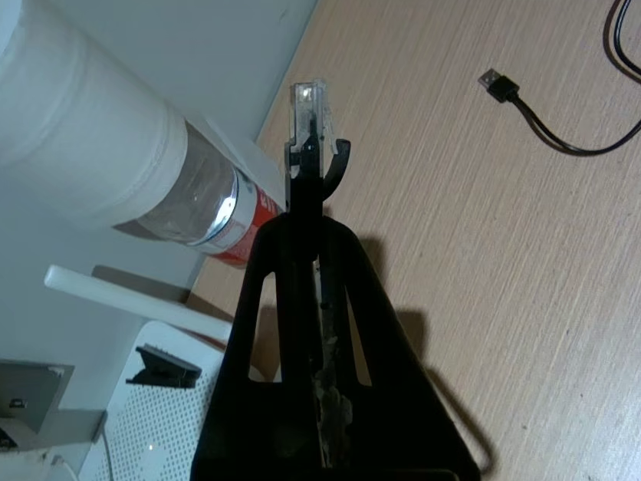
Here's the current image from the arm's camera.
**The flat white router at (152, 441) — depth? I need it in metres.**
0.392

**Point (473, 15) — depth? I need it in metres.**
0.444

**Point (369, 125) — depth? I need it in metres.**
0.453

**Point (625, 209) — depth? I need it in metres.**
0.354

